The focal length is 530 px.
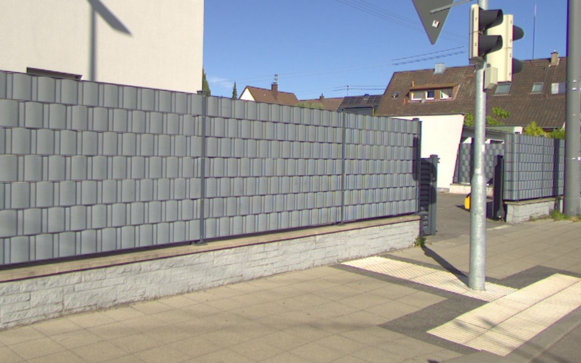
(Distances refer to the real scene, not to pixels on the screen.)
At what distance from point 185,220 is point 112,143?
1075 mm

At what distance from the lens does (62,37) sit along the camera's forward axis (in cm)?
899

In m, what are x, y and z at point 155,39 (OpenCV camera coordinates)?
(-2.84, -2.90, 10.86)

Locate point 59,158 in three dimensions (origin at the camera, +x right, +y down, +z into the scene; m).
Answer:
(-1.84, -0.17, 4.00)

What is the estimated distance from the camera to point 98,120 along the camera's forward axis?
168 inches

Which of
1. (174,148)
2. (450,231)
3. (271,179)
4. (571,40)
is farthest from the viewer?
(571,40)

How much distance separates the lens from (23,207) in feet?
12.5

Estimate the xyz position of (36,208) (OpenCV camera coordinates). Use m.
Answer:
(-1.95, 0.21, 3.86)

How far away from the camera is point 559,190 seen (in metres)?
15.0

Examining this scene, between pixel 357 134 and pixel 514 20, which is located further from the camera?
pixel 357 134

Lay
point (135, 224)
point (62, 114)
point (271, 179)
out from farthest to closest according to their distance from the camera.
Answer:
point (271, 179) → point (135, 224) → point (62, 114)

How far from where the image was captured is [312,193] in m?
6.68

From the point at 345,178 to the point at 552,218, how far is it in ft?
26.0

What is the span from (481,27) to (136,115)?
389 cm

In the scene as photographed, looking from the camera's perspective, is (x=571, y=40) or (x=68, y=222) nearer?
(x=68, y=222)

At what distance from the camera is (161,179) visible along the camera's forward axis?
4831 millimetres

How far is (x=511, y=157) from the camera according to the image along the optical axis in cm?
1269

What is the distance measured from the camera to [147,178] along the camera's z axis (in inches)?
185

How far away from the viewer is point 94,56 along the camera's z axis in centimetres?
958

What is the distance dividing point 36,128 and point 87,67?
6.16m

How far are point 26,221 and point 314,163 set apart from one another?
3.74 m

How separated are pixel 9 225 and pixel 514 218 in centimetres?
1137
